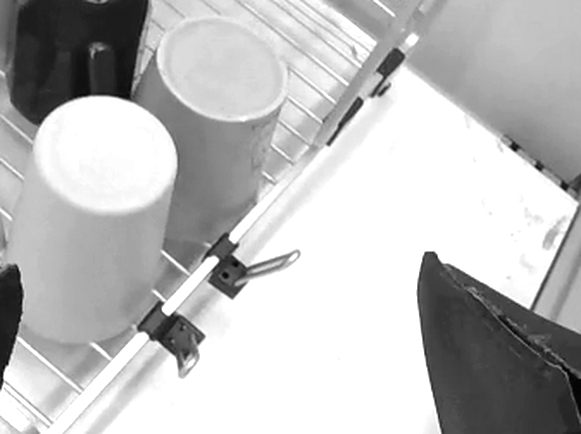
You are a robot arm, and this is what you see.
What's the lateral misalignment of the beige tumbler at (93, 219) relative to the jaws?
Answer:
The left/right gap between the gripper fingers and the beige tumbler at (93, 219) measures 5.8 cm left.
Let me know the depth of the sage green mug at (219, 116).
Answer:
The camera sees the sage green mug at (219, 116) at a depth of 34.0 cm.
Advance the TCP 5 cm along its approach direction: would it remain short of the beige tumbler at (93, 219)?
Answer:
Yes.
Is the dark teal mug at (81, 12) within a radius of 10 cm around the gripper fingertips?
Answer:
No.
